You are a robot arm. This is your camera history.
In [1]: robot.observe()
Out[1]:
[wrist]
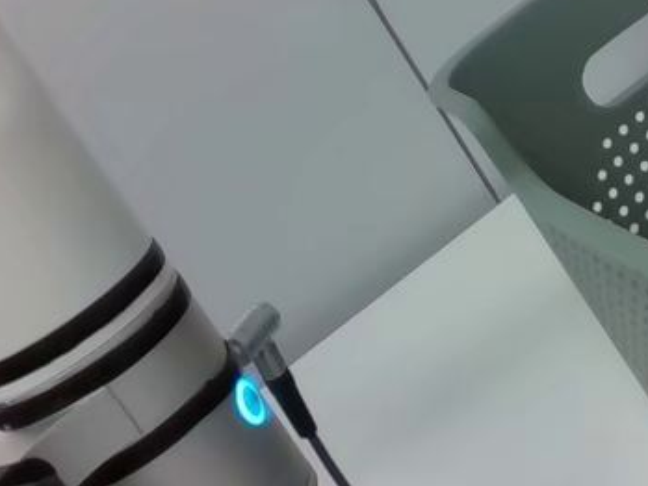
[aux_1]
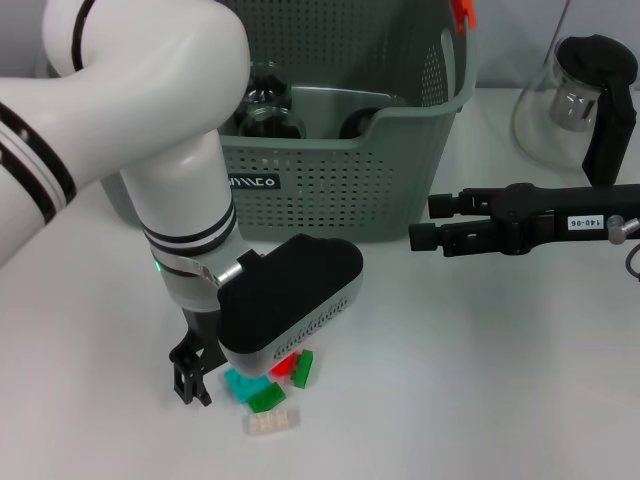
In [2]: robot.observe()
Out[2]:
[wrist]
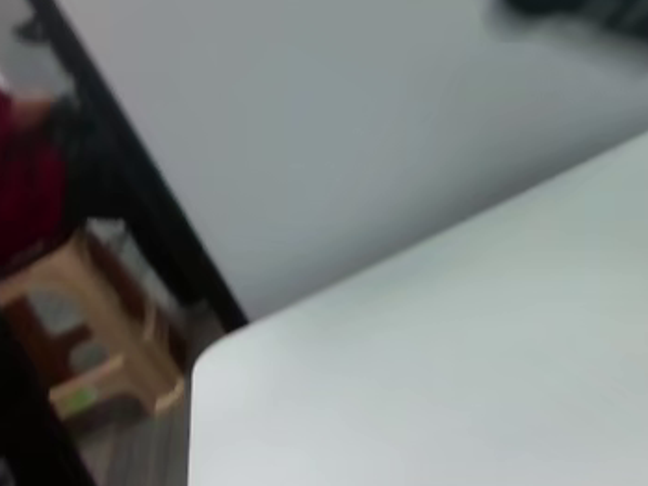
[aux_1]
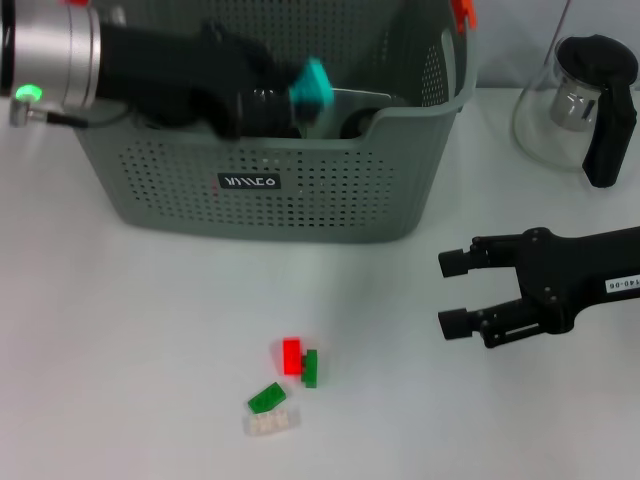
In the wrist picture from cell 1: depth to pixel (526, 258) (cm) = 70.5
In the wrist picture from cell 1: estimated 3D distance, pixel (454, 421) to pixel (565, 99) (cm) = 20.7
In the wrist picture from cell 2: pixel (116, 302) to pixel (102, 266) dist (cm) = 17.3
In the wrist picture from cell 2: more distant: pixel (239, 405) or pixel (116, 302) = pixel (116, 302)
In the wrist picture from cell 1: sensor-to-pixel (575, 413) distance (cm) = 54.6
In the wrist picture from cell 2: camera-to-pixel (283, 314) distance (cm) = 78.5
